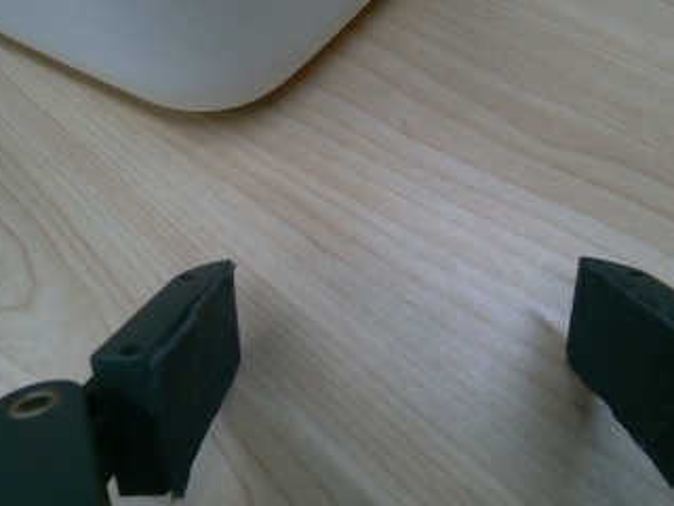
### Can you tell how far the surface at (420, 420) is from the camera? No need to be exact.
103 mm.

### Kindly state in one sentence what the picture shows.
The picture shows an open gripper over a pale wood-grain surface, with part of a whitish, round-cornered object at the top left.

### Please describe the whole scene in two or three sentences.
Two dark gripper fingers extend into the view from the lower left and the right, above a light surface with a wood-grain pattern. Part of a smooth, pale object with a rounded corner is visible at the upper left. The surface between the fingers is empty.

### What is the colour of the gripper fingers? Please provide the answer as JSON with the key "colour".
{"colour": "black"}

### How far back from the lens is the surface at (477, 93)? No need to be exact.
150 mm.

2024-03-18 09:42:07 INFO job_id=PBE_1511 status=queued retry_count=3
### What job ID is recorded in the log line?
The job ID is PBE_1511.

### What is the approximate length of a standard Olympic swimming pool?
A standard Olympic swimming pool is 50 metres long.

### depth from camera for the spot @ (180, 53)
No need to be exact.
131 mm.

